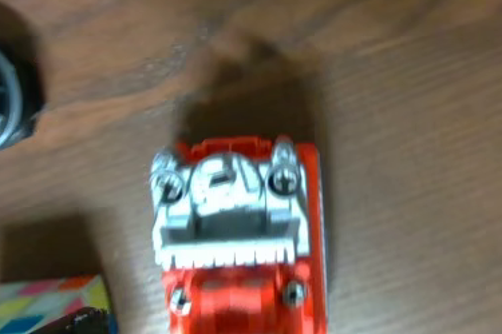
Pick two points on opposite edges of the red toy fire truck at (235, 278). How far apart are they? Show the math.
Real size ≈ 6.4 cm
Opposite edges: (162, 283), (324, 273)
Size in pixels = √((324 − 162)² + (283 − 273)²) = 162 px
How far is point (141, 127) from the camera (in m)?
0.20
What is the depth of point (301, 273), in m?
0.16
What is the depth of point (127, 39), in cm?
19.1
